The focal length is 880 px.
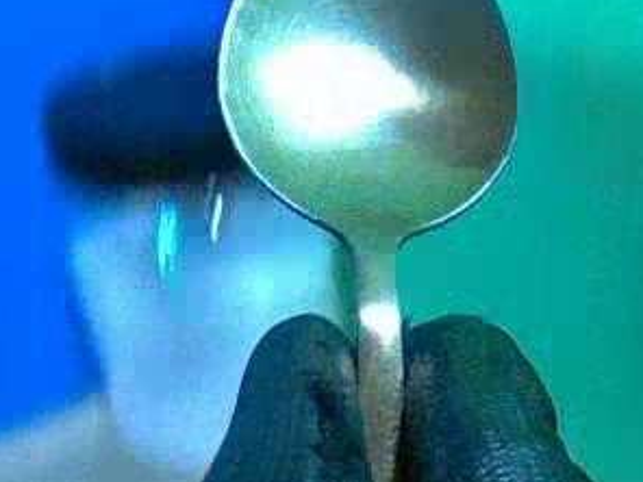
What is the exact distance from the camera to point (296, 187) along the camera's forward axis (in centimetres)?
12.0

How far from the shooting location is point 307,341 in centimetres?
8.5

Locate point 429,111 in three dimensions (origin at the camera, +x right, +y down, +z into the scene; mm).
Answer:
(15, -18, 124)

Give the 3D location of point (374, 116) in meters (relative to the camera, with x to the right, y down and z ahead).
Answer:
(0.007, -0.017, 0.123)

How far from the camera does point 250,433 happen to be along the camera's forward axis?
0.072 m

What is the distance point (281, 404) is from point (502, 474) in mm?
19

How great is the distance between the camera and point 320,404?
74 mm

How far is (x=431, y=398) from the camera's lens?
3.12 inches

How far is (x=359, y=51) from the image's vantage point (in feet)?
0.409

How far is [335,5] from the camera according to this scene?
12.5 cm

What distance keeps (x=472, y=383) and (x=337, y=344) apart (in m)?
0.016

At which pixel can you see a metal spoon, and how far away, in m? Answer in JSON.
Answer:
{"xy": [366, 70], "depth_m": 0.124}

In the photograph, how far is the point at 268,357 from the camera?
0.282ft

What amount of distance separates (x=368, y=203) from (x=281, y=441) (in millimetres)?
55
